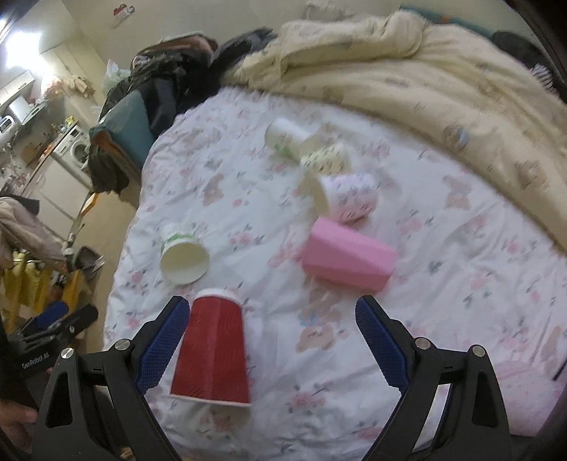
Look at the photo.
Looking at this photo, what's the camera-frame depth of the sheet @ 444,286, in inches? about 8.1 inches
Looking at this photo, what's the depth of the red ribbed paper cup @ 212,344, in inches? about 7.4 inches
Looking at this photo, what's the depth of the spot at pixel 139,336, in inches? about 2.8 inches
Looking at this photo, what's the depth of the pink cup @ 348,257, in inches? about 8.6 inches
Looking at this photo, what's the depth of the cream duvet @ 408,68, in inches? about 14.5 inches
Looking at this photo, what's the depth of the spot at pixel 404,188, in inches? about 11.4 inches
